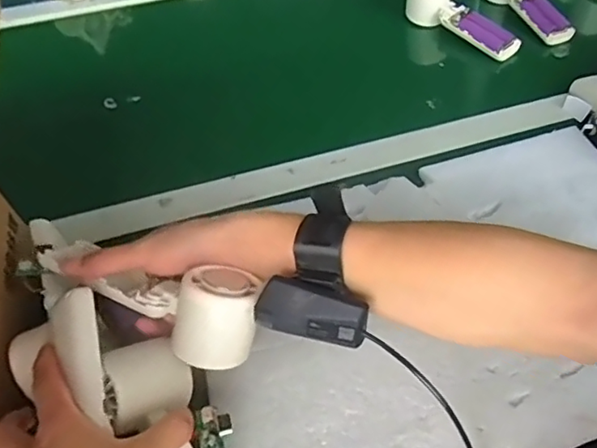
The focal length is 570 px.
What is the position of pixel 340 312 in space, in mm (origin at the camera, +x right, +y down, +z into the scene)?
(28, 56, 366)

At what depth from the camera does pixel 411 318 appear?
372 millimetres

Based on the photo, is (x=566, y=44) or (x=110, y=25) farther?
(x=110, y=25)

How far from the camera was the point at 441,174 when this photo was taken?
533mm

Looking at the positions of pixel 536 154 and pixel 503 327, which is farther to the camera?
pixel 536 154

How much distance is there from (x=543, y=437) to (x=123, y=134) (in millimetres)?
865

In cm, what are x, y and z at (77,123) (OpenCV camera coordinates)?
(-36.1, -16.9, 101.0)

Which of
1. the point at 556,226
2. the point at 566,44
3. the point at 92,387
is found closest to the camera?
the point at 92,387

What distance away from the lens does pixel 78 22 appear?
87.3 cm

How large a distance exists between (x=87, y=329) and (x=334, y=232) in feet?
0.557

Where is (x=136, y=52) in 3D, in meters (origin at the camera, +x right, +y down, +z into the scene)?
(-0.255, -0.278, 0.962)

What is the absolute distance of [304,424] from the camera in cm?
40.7

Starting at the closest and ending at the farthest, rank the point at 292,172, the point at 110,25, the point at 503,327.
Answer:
the point at 503,327 → the point at 292,172 → the point at 110,25

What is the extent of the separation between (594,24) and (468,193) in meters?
0.442

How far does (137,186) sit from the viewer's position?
1081mm

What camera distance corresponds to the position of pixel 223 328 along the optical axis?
38.9cm

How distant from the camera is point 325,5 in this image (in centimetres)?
86.1

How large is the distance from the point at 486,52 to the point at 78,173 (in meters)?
0.718

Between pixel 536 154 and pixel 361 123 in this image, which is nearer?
pixel 536 154

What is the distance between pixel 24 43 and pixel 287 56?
1.308 feet

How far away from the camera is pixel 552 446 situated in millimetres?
368

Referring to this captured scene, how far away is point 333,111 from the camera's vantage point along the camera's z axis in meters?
1.004

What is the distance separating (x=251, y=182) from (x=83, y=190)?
58.4cm
